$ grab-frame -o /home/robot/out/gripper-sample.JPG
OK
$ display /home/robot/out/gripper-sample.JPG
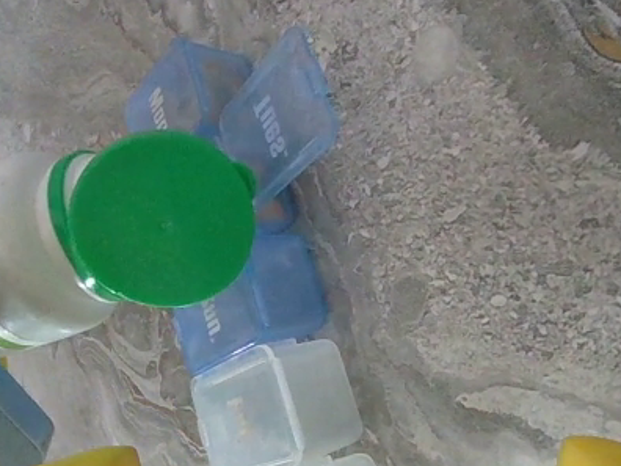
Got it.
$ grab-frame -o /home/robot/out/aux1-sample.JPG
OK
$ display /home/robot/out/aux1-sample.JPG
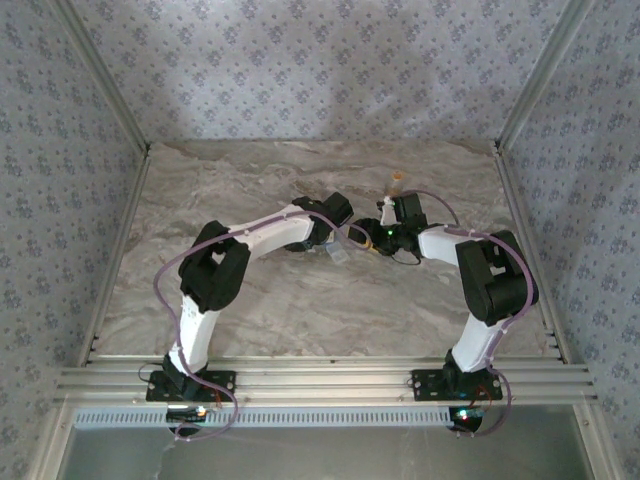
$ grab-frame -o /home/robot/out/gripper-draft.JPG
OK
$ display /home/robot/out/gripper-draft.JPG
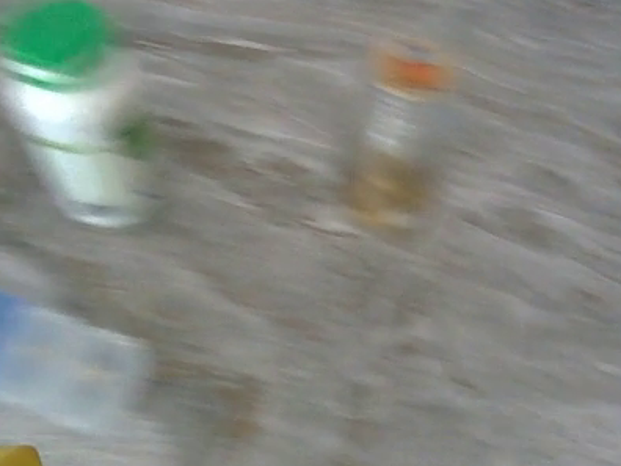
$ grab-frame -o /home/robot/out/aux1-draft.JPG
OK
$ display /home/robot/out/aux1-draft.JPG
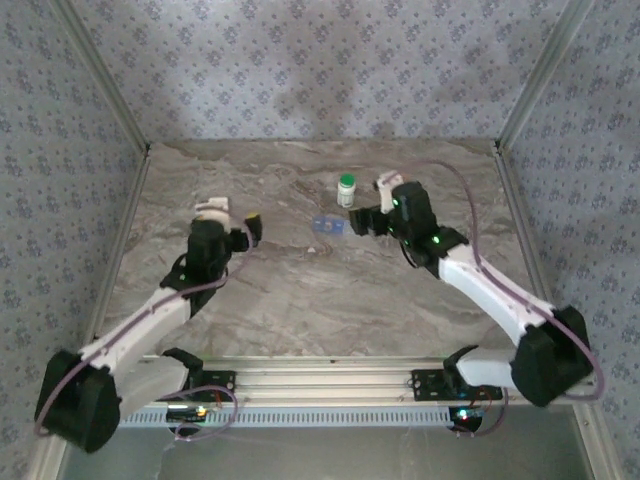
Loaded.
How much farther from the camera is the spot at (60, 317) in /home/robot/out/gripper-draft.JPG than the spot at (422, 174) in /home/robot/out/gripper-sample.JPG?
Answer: 15.4 cm
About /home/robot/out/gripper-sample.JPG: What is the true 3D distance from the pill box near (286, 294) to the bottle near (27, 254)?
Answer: approximately 5.9 cm
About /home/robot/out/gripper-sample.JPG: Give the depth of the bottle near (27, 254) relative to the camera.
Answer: approximately 14.0 cm
